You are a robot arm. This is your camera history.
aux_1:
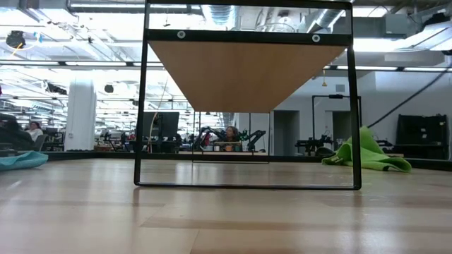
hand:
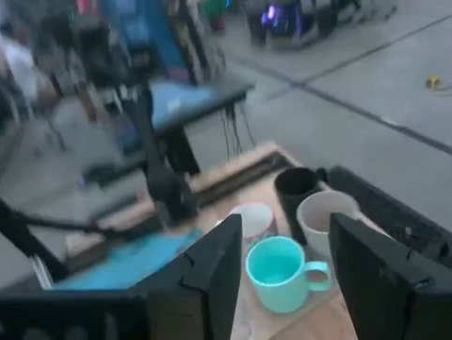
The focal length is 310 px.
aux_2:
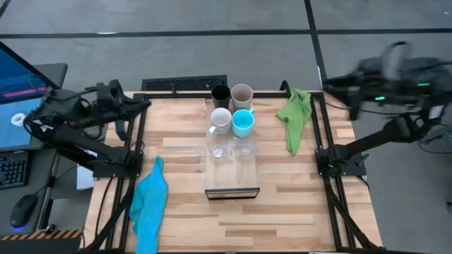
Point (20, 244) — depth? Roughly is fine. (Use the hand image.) Approximately 0.79 metres.
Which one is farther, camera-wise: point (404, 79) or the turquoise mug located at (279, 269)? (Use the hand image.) Point (404, 79).
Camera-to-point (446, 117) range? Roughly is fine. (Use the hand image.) Approximately 2.21 metres.
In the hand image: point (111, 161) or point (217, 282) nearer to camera Point (217, 282).
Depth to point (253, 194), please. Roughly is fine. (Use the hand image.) Approximately 0.91 metres.
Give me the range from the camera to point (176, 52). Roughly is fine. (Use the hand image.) Approximately 1.02 metres.
